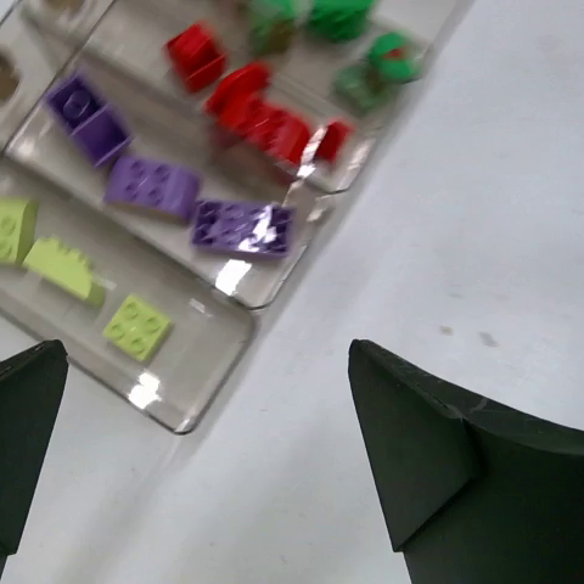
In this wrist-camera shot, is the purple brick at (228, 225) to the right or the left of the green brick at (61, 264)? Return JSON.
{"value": "right"}

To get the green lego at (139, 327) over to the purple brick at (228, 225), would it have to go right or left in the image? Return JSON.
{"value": "right"}

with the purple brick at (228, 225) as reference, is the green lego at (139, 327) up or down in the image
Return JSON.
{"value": "down"}

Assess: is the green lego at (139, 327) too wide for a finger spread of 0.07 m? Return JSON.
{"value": false}

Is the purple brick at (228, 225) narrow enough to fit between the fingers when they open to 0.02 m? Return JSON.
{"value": false}

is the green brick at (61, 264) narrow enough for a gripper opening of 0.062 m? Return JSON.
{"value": true}

